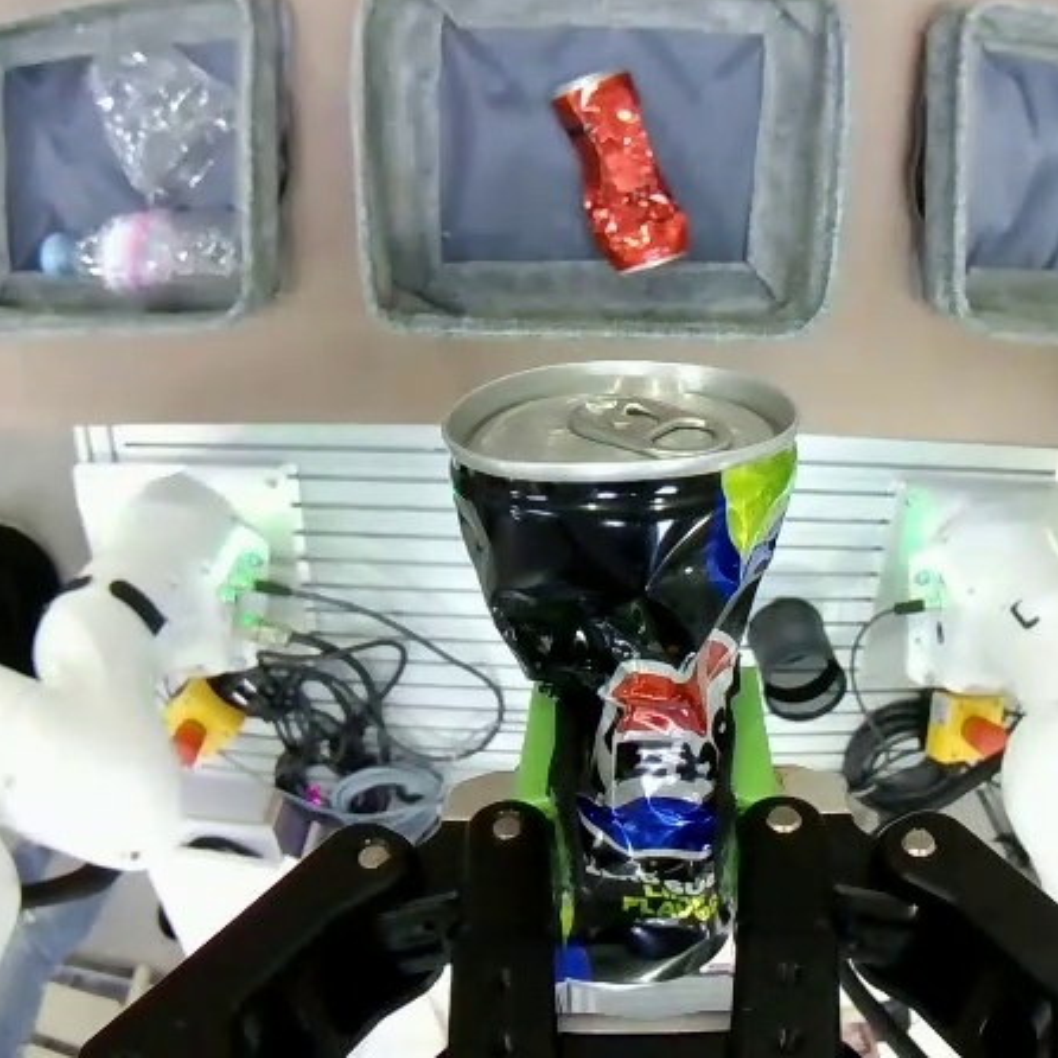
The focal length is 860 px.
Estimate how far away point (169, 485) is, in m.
0.775
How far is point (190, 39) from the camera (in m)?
0.479
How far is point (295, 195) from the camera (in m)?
0.541
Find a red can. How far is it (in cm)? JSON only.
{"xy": [641, 228], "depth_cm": 51.4}
